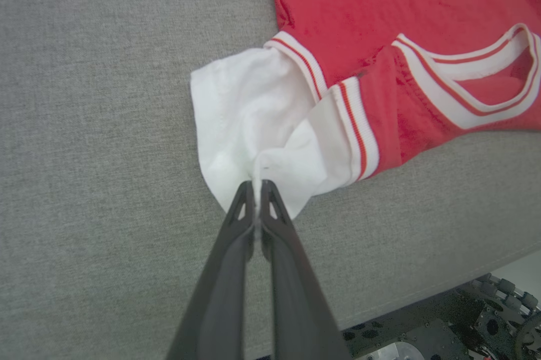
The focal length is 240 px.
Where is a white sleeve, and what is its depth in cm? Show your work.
Position in the image: (271, 135)
Opposite edges: (199, 157), (337, 111)
Apparent size = sqrt((337 - 199)^2 + (157 - 111)^2) = 145 px
Real size: about 7.6 cm
Depth = focal length * real size / apparent size = 240 * 7.6 / 145 = 12.6 cm
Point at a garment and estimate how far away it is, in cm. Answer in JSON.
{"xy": [393, 96], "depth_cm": 13.0}
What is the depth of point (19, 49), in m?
0.133
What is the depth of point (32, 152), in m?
0.127
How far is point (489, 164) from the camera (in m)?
0.184
